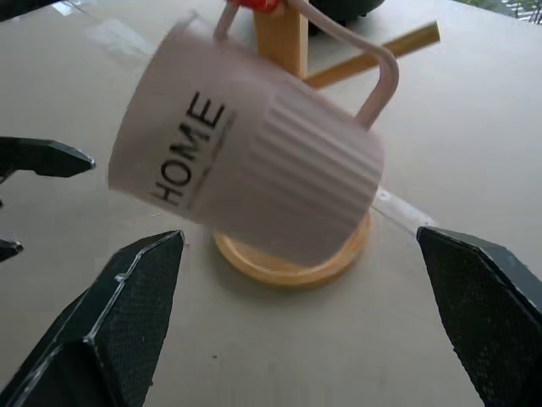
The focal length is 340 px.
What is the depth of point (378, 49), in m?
0.14
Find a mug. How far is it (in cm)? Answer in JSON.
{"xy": [246, 165], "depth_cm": 12.5}
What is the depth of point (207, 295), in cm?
22.7
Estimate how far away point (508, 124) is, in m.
0.30
